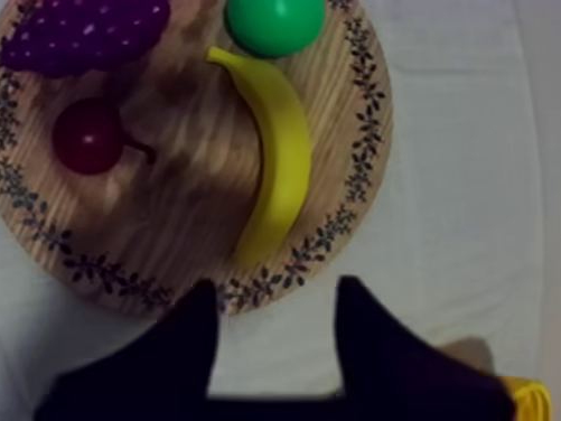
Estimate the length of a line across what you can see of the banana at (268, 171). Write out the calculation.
Actual span ≈ 12.5 cm
Edge pixels: (254, 60), (278, 249)
Span in pixels = √((278 - 254)² + (249 - 60)²) = 191 px
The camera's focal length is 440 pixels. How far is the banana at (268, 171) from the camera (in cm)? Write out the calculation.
Depth = focal length · actual span / span in pixels = 440 · 12.5 / 191 = 28.8 cm
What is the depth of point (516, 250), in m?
0.420
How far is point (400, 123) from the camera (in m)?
0.350
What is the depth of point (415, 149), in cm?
35.8
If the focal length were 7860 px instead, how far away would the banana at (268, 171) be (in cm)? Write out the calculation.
Depth = focal length · actual span / span in pixels = 7860 · 12.5 / 191 = 514.4 cm
